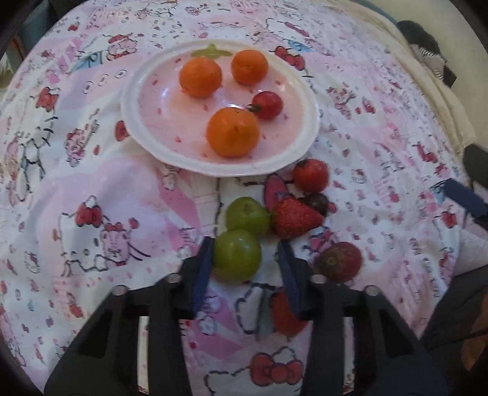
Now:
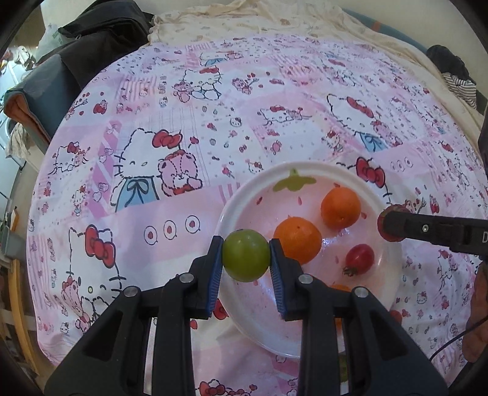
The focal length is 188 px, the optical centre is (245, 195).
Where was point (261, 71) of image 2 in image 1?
[213, 3]
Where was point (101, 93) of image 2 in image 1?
[77, 18]
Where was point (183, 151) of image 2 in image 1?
[129, 39]
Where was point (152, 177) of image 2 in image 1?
[101, 51]
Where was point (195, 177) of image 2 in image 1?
[133, 48]
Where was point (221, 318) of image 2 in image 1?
[120, 139]
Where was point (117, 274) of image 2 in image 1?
[52, 116]
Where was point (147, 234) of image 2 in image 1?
[85, 87]
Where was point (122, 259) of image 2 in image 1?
[60, 104]
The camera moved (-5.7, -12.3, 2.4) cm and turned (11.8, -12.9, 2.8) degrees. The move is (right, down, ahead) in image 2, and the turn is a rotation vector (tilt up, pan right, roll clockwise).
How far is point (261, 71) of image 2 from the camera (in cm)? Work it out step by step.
Same point in image 1: (213, 3)
Lens distortion: too large to triangulate
Depth ≈ 32.1 cm
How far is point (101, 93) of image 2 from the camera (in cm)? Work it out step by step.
Same point in image 1: (77, 18)
Lens distortion: too large to triangulate
Depth ≈ 22.7 cm
